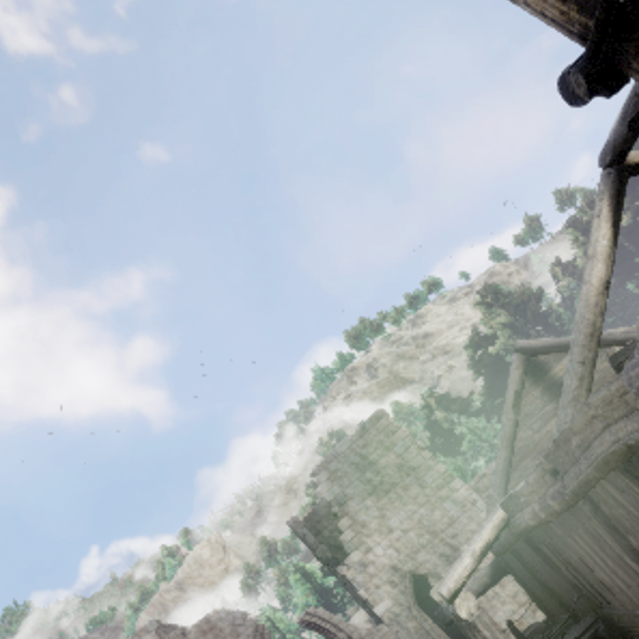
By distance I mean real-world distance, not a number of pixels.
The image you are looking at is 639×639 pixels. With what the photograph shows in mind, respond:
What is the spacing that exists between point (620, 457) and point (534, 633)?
16.9 m

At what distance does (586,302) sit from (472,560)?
6353 mm

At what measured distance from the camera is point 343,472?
95.2ft

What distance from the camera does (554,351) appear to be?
21.9 m

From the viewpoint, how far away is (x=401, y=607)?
26261 mm

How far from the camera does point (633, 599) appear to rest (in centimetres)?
1308

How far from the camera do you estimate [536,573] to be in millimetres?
17800

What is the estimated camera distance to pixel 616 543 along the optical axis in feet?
37.7

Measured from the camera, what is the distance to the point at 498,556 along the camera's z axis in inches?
795

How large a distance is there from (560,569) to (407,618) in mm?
12153

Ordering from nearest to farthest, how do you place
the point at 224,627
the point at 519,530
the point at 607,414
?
1. the point at 607,414
2. the point at 519,530
3. the point at 224,627

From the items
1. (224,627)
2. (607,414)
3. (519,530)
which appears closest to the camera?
(607,414)

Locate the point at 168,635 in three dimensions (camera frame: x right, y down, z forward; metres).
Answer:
(-6.04, 12.82, 25.74)

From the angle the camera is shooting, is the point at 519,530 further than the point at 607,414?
Yes

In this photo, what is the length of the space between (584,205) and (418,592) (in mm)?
59116

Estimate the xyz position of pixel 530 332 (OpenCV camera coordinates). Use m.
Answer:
(17.33, 1.75, 64.60)

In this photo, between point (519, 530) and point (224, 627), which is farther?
point (224, 627)

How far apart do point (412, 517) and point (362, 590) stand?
11.6 ft

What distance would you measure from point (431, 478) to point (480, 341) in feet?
131

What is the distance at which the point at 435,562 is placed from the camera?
1064 inches

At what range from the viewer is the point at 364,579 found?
26829mm

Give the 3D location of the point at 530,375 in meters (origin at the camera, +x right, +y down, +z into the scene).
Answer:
(6.11, 1.91, 22.51)
